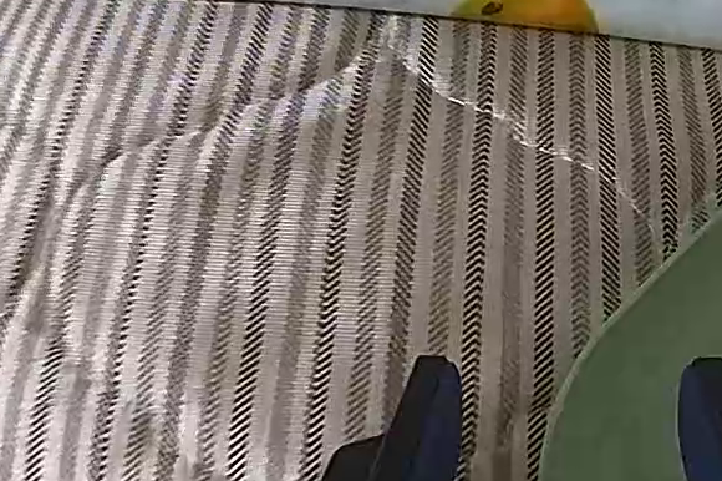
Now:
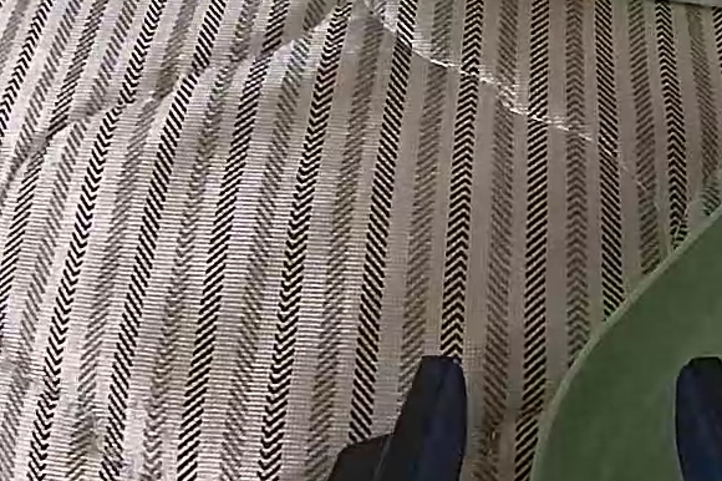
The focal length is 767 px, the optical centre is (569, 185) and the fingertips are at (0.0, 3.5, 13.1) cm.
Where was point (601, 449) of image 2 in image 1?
[607, 441]
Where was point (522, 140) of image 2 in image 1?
[531, 169]
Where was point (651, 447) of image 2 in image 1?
[656, 442]
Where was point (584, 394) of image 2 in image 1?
[587, 392]
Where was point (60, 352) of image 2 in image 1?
[120, 355]
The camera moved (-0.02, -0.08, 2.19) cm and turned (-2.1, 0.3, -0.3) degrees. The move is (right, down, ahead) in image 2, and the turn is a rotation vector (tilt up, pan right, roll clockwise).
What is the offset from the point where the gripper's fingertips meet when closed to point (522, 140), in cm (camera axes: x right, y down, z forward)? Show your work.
Match in image 1: (531, 169)
Lens distortion: small
With the camera's turn undone = (531, 169) rotated by (2.1, -0.3, 0.3) degrees = (527, 141)
Shift in x = 527 − 522 = 5 px, too small to triangulate
Estimated depth ≈ 16.7 cm
Right of the camera = (x − centre x) × depth / focal length = (522 − 569) × 16.7 / 767 = -1.0 cm
Down from the camera = (y − centre y) × depth / focal length = (140 − 185) × 16.7 / 767 = -1.0 cm
From the fingertips = (right, down, depth) − fingertips = (-1.0, -1.0, 16.7) − (0.0, 3.5, 13.1) = (-1.0, -4.5, 3.6) cm
Between the fingers? no
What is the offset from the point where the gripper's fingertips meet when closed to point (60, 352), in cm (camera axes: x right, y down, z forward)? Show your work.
Match in image 1: (120, 355)
Lens distortion: too large to triangulate
Estimated depth ≈ 12.4 cm
Right of the camera ≈ -10.0 cm
Down from the camera ≈ 3.3 cm
From the fingertips = (right, down, depth) − fingertips = (-10.0, 3.3, 12.4) − (0.0, 3.5, 13.1) = (-10.0, -0.2, -0.7) cm
Between the fingers? no
